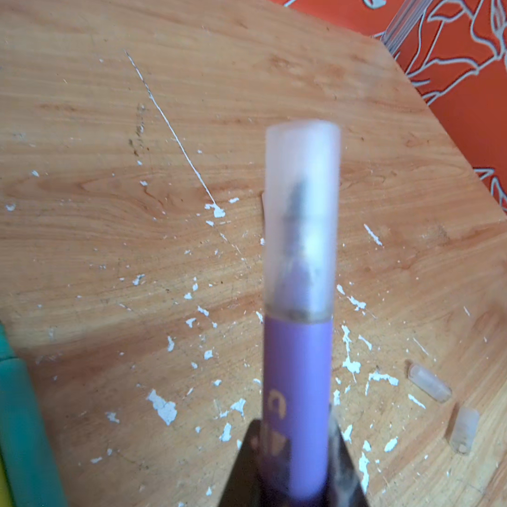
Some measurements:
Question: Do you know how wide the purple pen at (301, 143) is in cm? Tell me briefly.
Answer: The purple pen at (301, 143): about 1.4 cm.

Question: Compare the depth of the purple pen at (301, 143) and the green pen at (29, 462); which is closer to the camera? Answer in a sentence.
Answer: The purple pen is nearer the lens.

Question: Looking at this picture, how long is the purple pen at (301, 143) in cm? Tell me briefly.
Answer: Roughly 7.4 cm at its longest.

